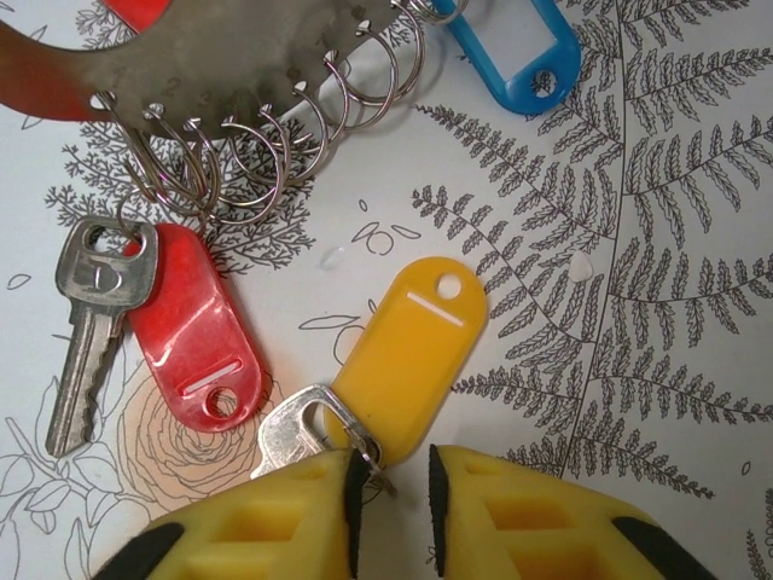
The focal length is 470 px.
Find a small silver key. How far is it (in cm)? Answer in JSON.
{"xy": [103, 284], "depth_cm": 10.5}
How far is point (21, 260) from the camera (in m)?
0.107
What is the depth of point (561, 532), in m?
0.063
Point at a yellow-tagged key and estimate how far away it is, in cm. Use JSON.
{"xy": [399, 373], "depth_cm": 10.3}
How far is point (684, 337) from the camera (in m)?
0.108
